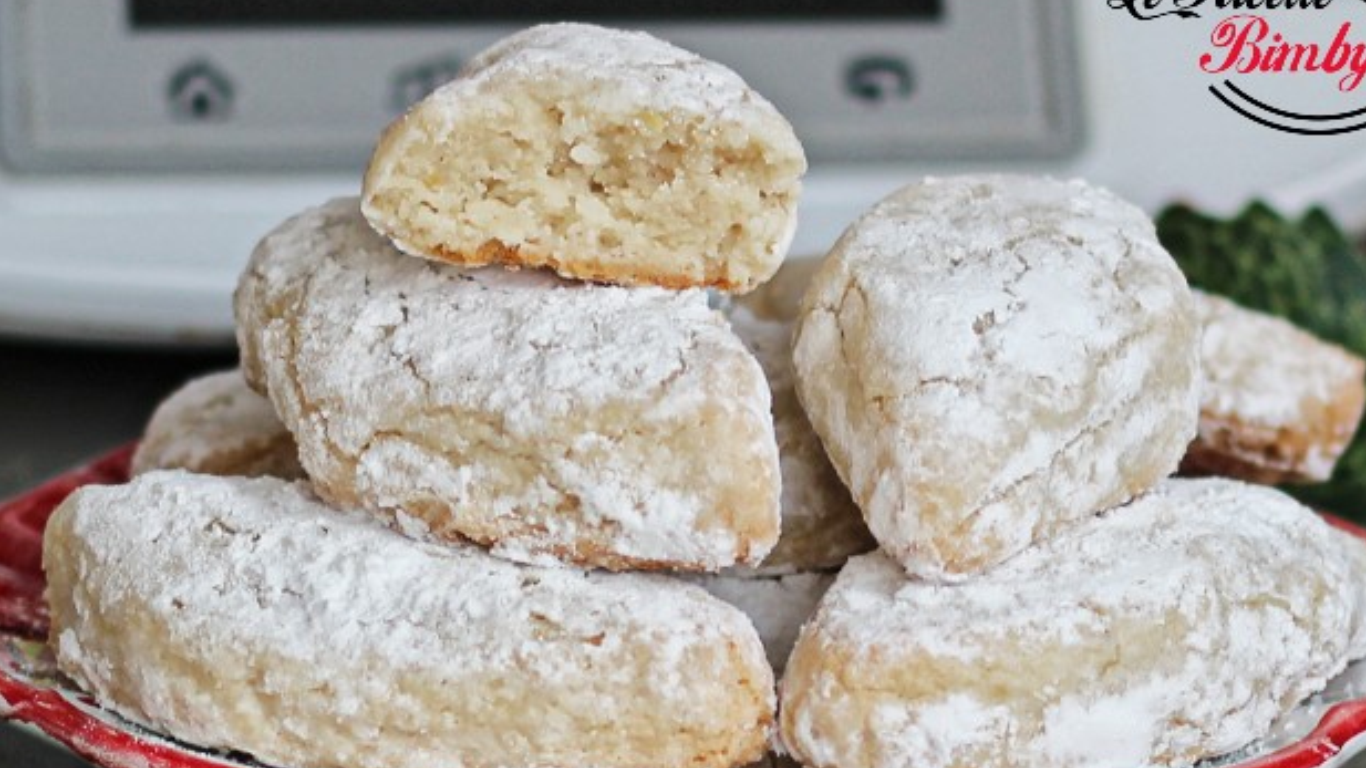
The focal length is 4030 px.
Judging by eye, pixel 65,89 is 22.6 inches from the camera.
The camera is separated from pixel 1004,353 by 16.1 inches.
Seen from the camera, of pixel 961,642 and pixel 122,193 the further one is pixel 122,193.
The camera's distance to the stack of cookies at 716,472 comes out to 15.9 inches.
